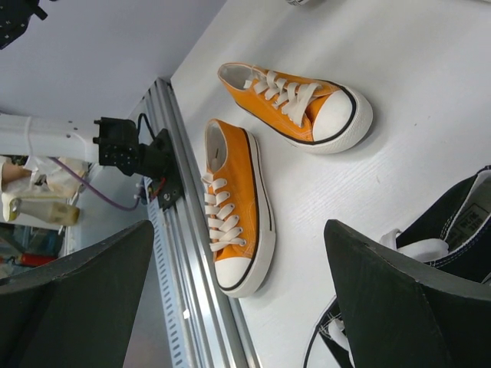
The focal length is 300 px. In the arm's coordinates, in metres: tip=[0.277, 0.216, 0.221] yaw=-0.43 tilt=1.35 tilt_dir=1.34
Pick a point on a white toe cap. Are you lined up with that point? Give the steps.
White toe cap: at (334, 113)
Spot straight below the gripper: (380, 270)
Gap right in the picture ~ -0.005 m
Gap up in the picture ~ 0.163 m
Picture right, in the arm's axes = (cos(yaw), sin(yaw)) = (cos(-0.43), sin(-0.43)) = (0.909, -0.417)
Picture up, in the arm's axes = (-sin(yaw), cos(yaw)) = (0.417, 0.909)
Move = gap right * picture right + gap up * picture up = -0.005 * (0.909, -0.417) + 0.163 * (0.417, 0.909) = (0.063, 0.150) m
Target = tip + move = (0.277, 0.216) + (0.063, 0.150) = (0.340, 0.366) m
Distance to move = sqrt(0.063**2 + 0.150**2) = 0.163 m
Lined up (within 0.02 m)? 0.163 >= 0.02, so no
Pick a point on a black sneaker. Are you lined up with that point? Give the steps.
Black sneaker: at (449, 238)
Spot straight below the gripper: (380, 270)
Gap right in the picture ~ 0.070 m
Gap up in the picture ~ 0.011 m
Picture right, in the arm's axes = (cos(yaw), sin(yaw)) = (cos(-0.43), sin(-0.43)) = (0.909, -0.417)
Picture up, in the arm's axes = (-sin(yaw), cos(yaw)) = (0.417, 0.909)
Move = gap right * picture right + gap up * picture up = 0.070 * (0.909, -0.417) + 0.011 * (0.417, 0.909) = (0.068, -0.019) m
Target = tip + move = (0.277, 0.216) + (0.068, -0.019) = (0.345, 0.197) m
Distance to move = sqrt(0.068**2 + (-0.019)**2) = 0.071 m
Lined up (within 0.02 m)? 0.071 >= 0.02, so no
